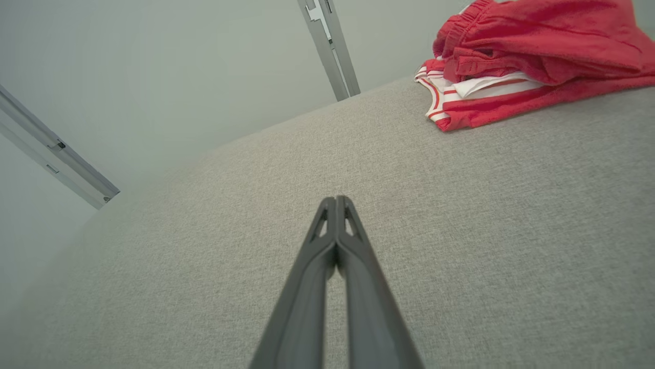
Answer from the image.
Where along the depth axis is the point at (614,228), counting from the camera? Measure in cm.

14.9

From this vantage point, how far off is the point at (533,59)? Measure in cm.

22.7

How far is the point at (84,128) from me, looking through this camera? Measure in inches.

32.8

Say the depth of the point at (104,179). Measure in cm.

96.3

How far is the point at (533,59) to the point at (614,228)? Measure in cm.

16.2

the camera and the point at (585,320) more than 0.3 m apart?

nope

